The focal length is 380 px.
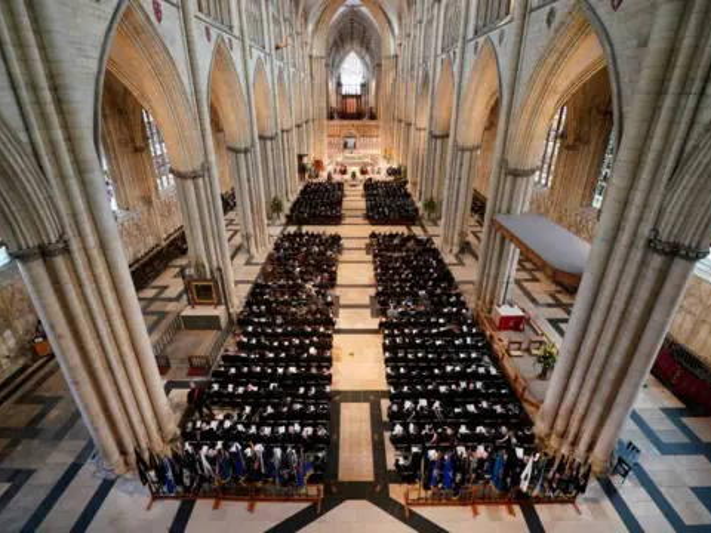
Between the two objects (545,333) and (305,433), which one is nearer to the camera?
(305,433)

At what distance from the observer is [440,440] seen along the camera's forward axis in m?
9.42

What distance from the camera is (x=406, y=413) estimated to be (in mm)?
10029

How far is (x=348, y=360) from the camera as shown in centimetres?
1307

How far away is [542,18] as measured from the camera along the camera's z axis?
10.8 m

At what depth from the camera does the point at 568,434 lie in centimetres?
930

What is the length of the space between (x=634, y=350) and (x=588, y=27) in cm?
808

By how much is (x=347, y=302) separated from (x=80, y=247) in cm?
1097

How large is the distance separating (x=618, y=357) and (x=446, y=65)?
19310mm

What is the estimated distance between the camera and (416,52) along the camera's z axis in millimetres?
30272

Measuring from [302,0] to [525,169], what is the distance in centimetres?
3396

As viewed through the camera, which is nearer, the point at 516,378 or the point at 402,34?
the point at 516,378

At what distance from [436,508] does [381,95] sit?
5431 cm

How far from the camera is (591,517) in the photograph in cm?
822

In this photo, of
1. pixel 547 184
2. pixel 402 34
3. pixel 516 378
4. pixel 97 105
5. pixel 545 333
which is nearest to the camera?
pixel 97 105

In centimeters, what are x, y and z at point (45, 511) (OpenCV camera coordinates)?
(-680, 537, 826)

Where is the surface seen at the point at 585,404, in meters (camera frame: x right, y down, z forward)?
(5.28, 3.18, 8.69)

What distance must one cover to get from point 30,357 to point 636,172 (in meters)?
17.9

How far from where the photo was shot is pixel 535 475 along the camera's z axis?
838cm

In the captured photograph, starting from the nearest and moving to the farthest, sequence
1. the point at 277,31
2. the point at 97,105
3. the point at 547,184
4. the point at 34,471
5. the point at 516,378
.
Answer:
the point at 97,105
the point at 34,471
the point at 516,378
the point at 547,184
the point at 277,31

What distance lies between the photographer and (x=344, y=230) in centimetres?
2579

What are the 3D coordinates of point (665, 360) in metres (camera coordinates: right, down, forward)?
(9.91, 3.01, 12.13)

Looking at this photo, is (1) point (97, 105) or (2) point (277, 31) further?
(2) point (277, 31)
